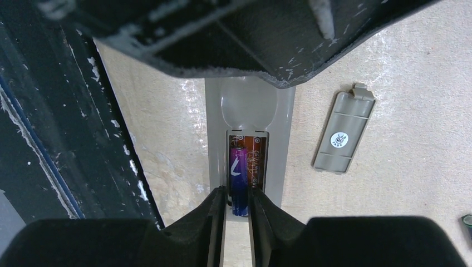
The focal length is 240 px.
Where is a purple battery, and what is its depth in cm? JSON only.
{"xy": [238, 153], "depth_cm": 13.9}
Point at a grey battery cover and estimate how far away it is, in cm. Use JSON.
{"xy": [353, 107], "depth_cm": 14.5}
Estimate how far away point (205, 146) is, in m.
0.167
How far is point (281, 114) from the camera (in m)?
0.134
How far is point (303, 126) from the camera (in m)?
0.155
